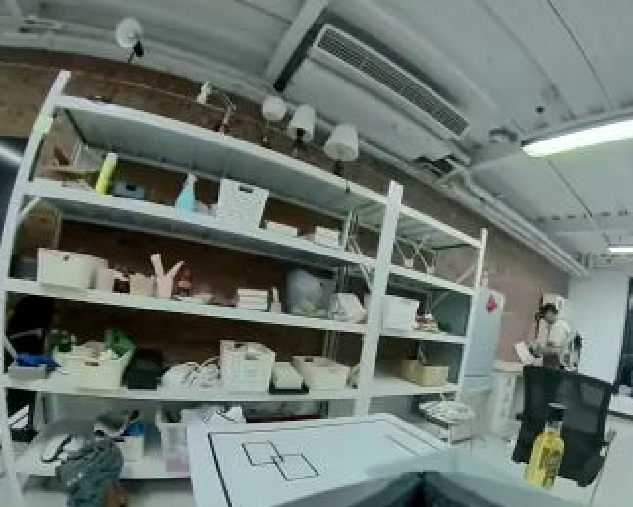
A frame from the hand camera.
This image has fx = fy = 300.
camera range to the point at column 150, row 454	137 cm.
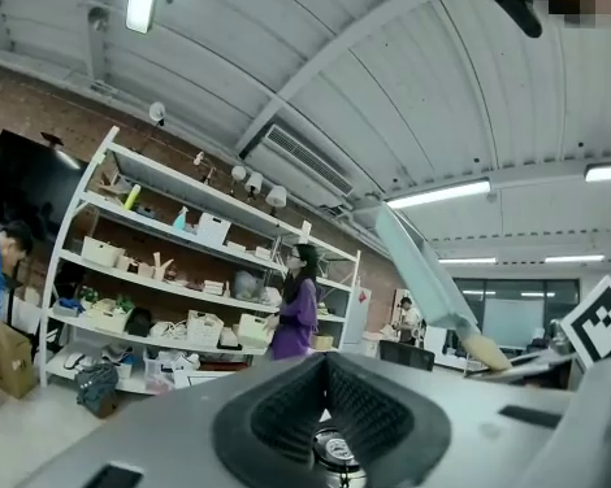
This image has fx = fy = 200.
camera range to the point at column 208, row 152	216 cm.
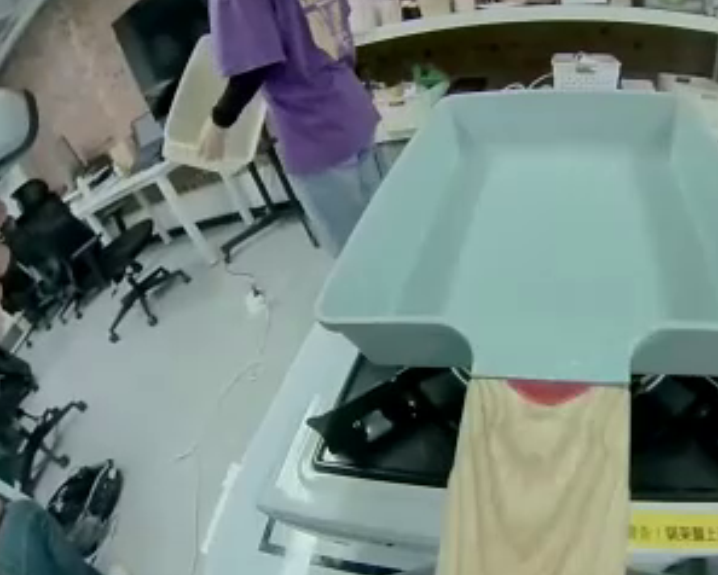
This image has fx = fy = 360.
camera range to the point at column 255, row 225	283 cm.
